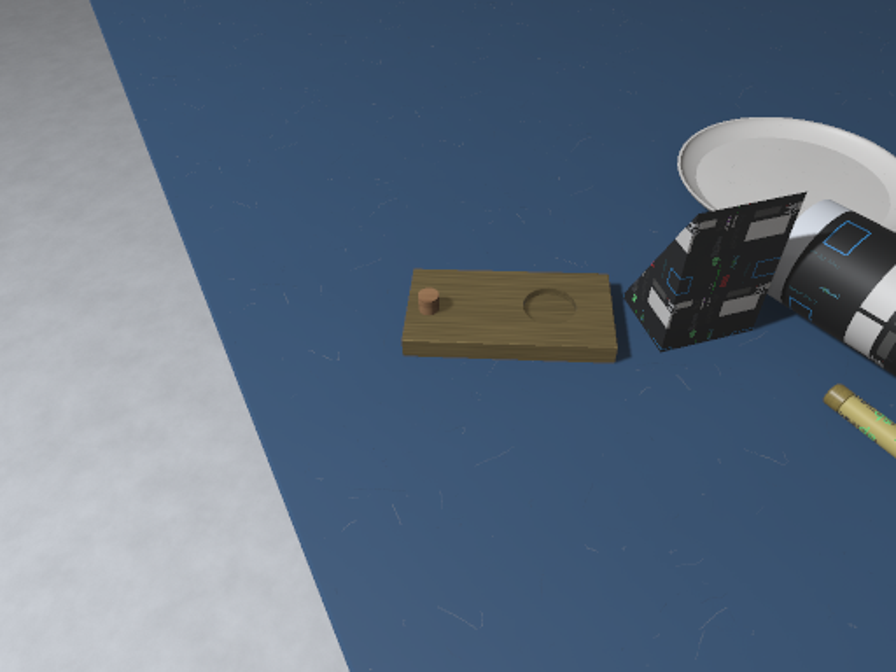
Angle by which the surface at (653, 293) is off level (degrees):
90
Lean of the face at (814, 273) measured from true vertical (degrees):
24
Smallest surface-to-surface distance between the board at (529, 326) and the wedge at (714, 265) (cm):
1
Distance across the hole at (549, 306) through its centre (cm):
3
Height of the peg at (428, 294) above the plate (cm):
1
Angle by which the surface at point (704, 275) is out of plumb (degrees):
0
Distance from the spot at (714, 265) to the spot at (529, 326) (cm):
11
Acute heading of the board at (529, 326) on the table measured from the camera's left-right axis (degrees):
4
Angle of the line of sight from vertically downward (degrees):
44
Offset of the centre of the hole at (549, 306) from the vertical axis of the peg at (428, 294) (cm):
7
